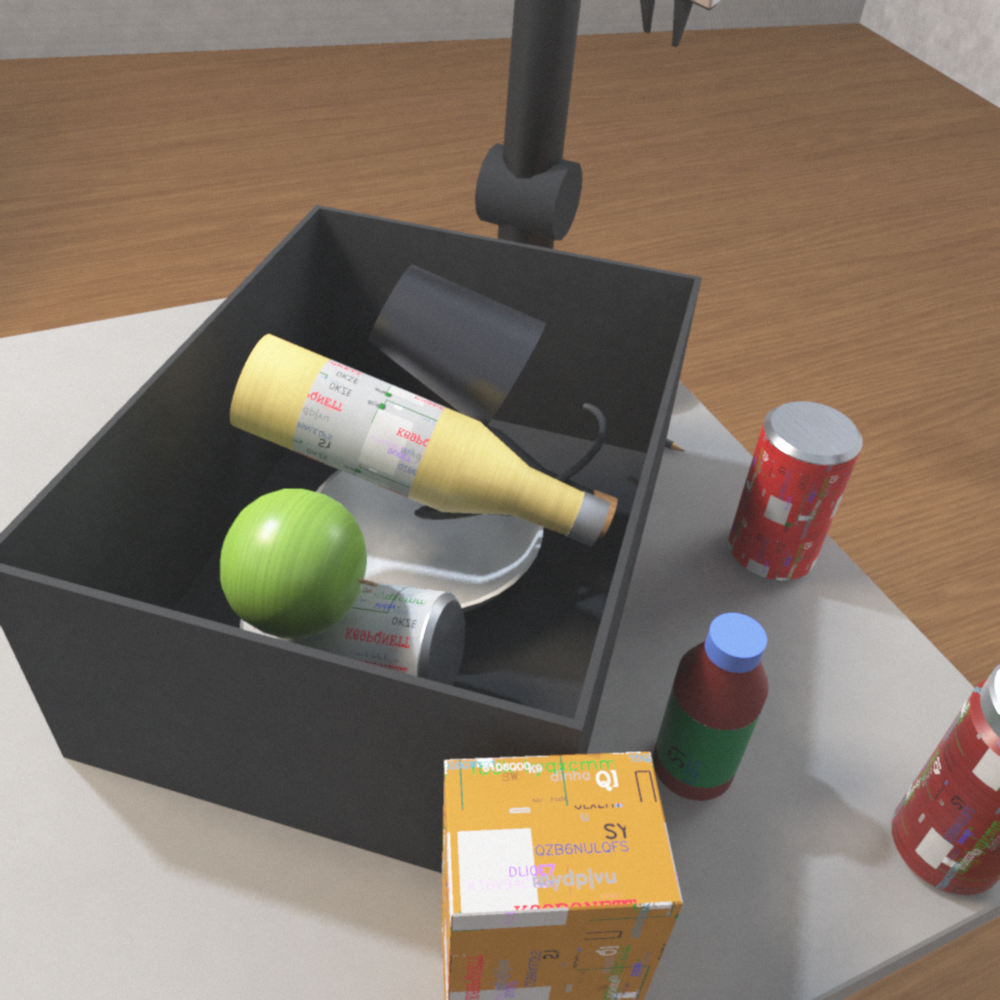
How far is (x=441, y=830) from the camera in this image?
0.502m

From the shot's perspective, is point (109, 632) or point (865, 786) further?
point (865, 786)

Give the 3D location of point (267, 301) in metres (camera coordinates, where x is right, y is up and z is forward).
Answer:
(-0.167, 0.143, 0.690)

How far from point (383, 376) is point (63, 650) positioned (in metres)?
0.407

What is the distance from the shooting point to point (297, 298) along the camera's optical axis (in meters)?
0.738

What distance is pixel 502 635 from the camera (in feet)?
2.153

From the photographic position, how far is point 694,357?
2182 millimetres

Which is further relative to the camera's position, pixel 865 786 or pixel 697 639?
pixel 697 639

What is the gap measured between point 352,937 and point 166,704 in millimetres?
157

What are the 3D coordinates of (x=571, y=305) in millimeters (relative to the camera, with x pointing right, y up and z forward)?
(55, 148, 733)

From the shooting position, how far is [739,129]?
10.377ft

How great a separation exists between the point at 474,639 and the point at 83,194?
7.958ft

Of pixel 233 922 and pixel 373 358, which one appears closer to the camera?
pixel 233 922

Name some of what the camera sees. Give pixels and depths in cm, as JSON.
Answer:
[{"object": "bottle", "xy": [712, 709], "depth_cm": 51.7}, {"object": "box", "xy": [555, 878], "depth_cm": 37.4}]

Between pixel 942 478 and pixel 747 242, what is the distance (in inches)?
38.05

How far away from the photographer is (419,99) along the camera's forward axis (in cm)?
321.1

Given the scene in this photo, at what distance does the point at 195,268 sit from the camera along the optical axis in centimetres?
235.3

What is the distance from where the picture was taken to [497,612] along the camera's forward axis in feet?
2.201
